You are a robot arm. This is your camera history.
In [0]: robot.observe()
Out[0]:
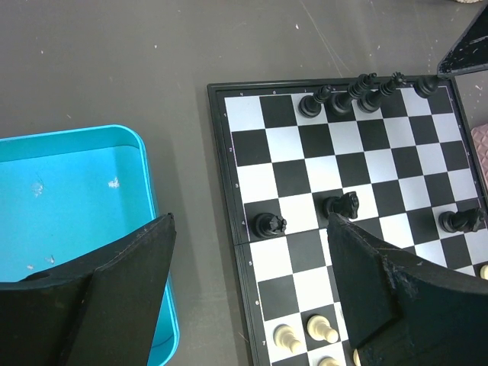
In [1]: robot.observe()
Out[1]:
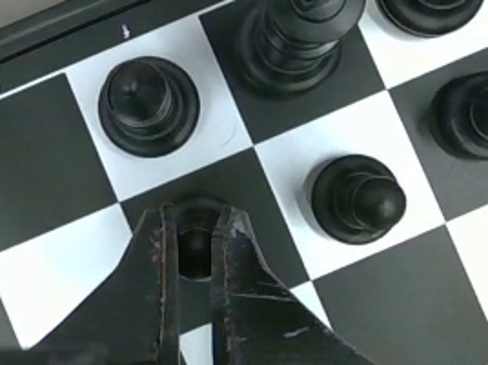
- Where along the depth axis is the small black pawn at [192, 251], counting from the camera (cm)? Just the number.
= 12.0
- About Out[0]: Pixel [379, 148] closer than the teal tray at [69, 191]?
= no
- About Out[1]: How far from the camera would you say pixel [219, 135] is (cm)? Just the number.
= 17.4
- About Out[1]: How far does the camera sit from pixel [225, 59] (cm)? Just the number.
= 17.4
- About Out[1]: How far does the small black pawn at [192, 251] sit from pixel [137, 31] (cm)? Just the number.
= 7.4
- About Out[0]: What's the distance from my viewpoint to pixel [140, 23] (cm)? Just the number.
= 31.0
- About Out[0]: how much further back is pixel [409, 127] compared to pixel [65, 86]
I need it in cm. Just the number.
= 6.2
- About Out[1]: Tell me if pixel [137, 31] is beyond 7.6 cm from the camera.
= yes
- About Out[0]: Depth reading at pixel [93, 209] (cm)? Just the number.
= 26.5
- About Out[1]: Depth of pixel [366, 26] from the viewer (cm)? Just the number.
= 17.5
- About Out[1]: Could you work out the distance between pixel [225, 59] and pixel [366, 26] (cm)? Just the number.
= 3.6
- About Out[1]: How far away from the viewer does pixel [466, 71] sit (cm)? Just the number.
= 17.6
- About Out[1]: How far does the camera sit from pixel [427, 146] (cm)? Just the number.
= 17.6
